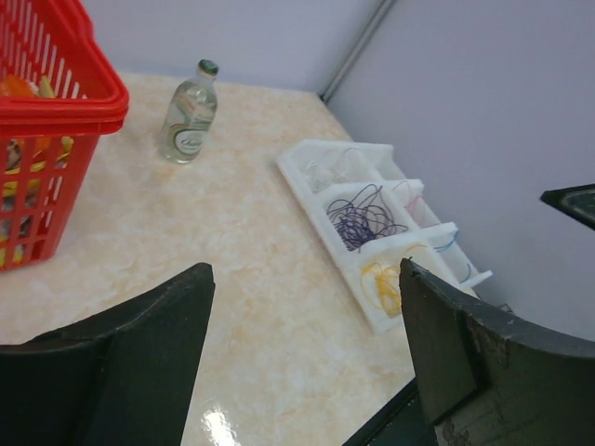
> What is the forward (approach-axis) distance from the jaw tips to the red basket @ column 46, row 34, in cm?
24.1
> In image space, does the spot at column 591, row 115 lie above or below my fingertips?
above
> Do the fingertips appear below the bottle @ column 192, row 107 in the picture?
yes
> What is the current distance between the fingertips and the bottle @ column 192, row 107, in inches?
17.3
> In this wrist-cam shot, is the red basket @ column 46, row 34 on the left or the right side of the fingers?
left
